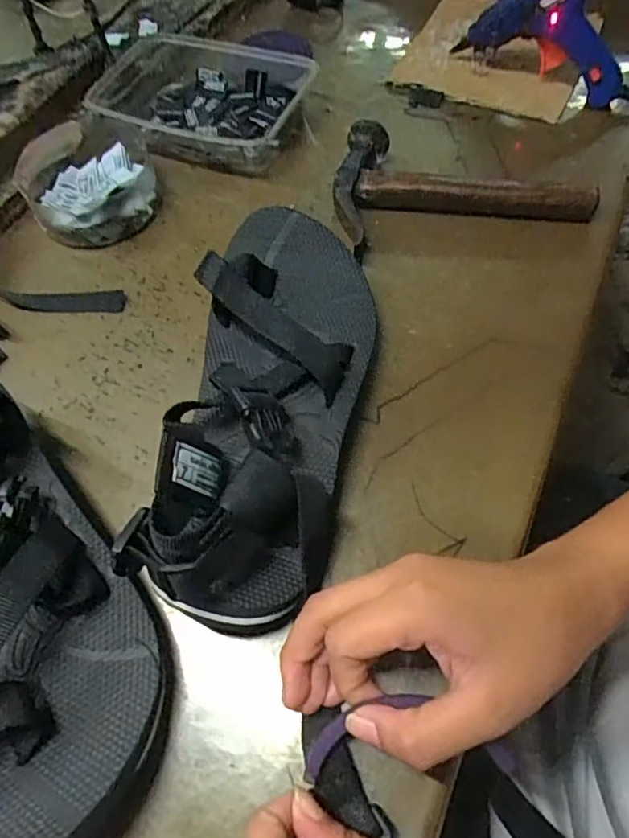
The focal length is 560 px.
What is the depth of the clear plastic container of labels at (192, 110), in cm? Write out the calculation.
Edge pixels: (92, 85), (298, 126)
Physical span ≈ 17.7 cm
Apparent span = √((298 − 92)² + (126 − 85)²) = 210 px
Depth = focal length × physical span ÷ apparent span = 560 × 17.7 ÷ 210 = 47.2 cm
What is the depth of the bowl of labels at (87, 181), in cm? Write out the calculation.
Edge pixels: (60, 124), (119, 243)
Physical span ≈ 10.2 cm
Apparent span = √((119 − 60)² + (243 − 124)²) = 133 px
Depth = focal length × physical span ÷ apparent span = 560 × 10.2 ÷ 133 = 42.9 cm
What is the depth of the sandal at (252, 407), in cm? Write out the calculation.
Edge pixels: (320, 223), (201, 624)
Physical span ≈ 23.3 cm
Apparent span = √((320 − 201)² + (624 − 223)²) = 418 px
Depth = focal length × physical span ÷ apparent span = 560 × 23.3 ÷ 418 = 31.2 cm
